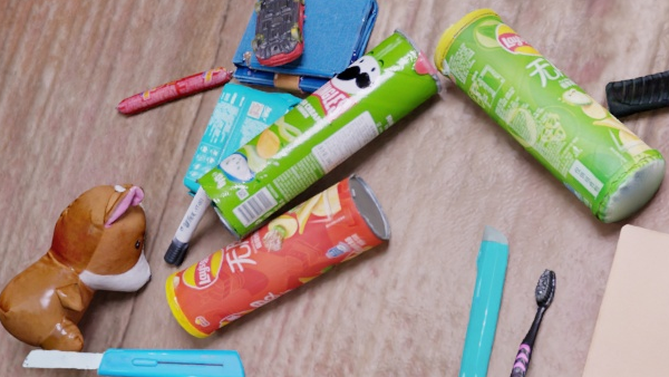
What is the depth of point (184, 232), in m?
1.014
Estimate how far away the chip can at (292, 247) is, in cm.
97.1
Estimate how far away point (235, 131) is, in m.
0.999
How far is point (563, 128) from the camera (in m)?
0.830
